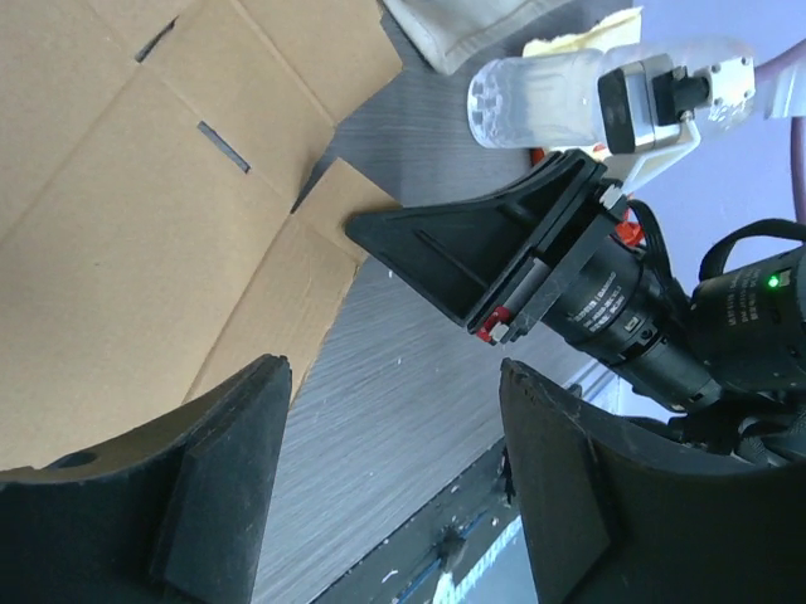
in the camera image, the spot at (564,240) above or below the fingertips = Above
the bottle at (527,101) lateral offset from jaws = 9.1 cm right
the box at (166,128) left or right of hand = Left
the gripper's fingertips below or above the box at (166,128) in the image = Below
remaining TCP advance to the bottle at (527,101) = 24.7 cm
